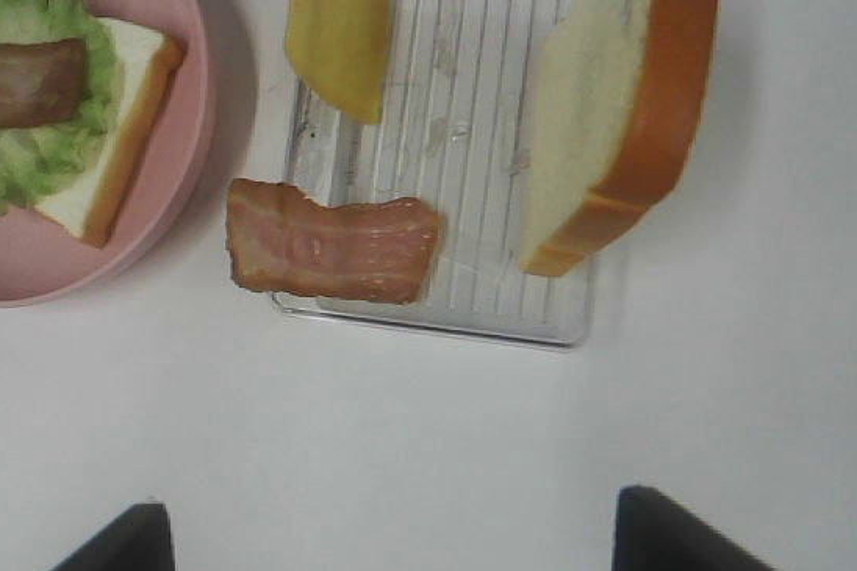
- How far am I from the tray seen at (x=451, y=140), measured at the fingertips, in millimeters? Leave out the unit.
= 282
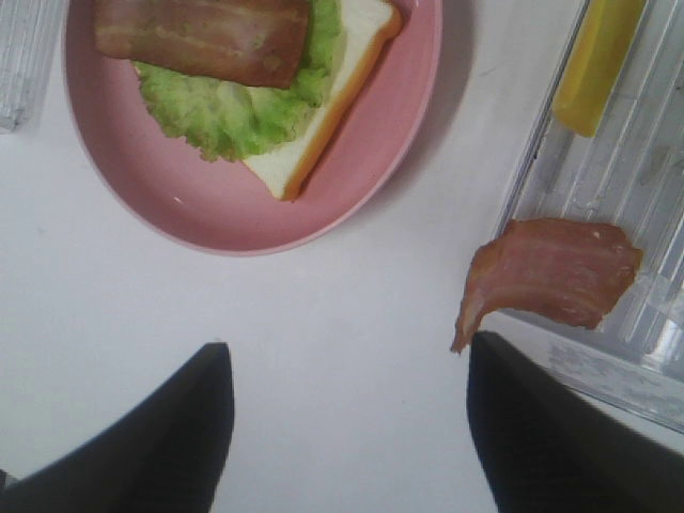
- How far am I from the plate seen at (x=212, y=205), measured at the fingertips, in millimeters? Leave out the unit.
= 198
